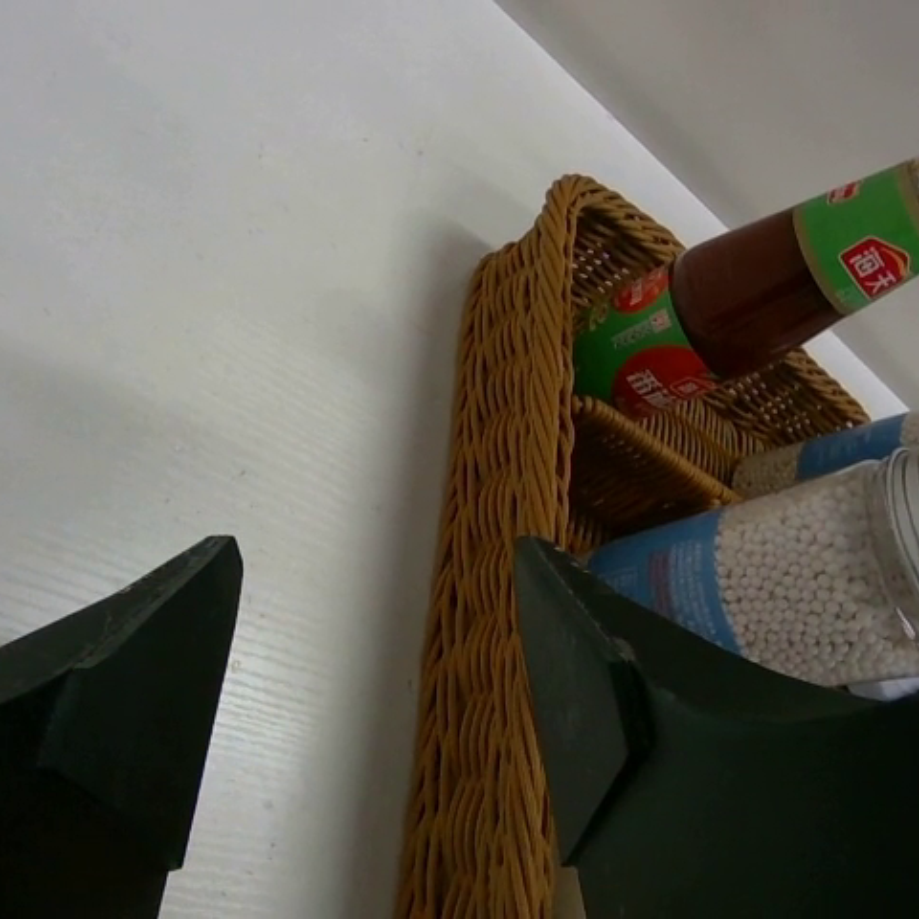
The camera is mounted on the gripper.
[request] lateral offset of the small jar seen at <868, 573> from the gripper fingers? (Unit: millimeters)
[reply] The left/right gap between the gripper fingers and the small jar seen at <868, 573> measures 123 millimeters to the right.
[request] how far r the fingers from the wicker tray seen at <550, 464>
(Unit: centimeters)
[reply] The wicker tray seen at <550, 464> is located 10.9 centimeters from the end effector's fingertips.
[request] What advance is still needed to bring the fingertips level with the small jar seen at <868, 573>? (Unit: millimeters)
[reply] Counting only the direction the gripper points, the small jar seen at <868, 573> is ahead of the jaw tips by 16 millimeters.
